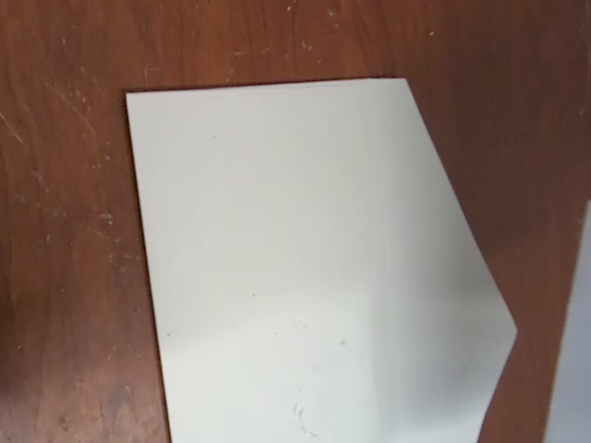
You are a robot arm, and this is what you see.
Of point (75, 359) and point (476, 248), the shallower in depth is point (75, 359).
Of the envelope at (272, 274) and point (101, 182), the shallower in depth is point (101, 182).
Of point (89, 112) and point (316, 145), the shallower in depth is point (89, 112).
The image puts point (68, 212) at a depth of 13.4 centimeters.
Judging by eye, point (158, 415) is 15.4 centimeters from the camera.
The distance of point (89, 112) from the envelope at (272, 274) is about 8.6 centimeters.
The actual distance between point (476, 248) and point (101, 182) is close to 19.5 centimeters.
